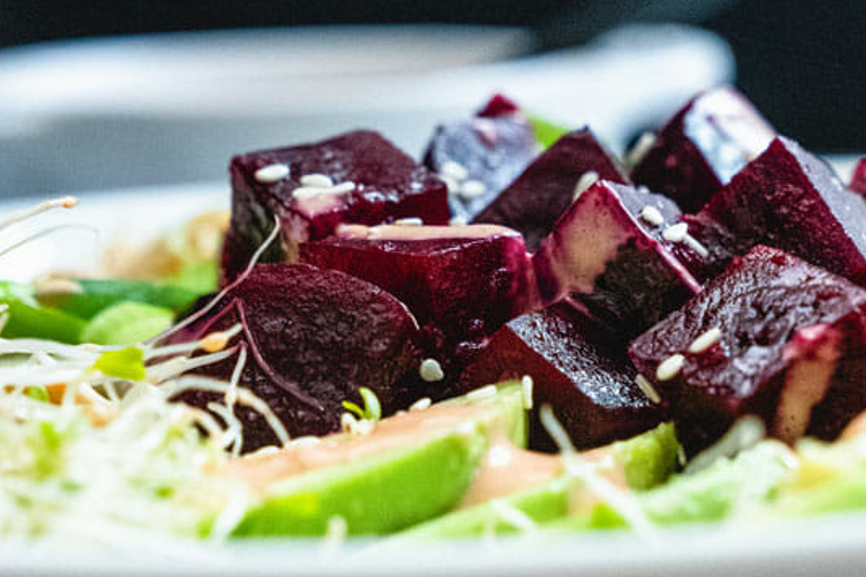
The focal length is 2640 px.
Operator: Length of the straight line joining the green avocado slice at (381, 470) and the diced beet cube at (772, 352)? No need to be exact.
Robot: Straight-line distance, the green avocado slice at (381, 470) to the diced beet cube at (772, 352): 5 centimeters.
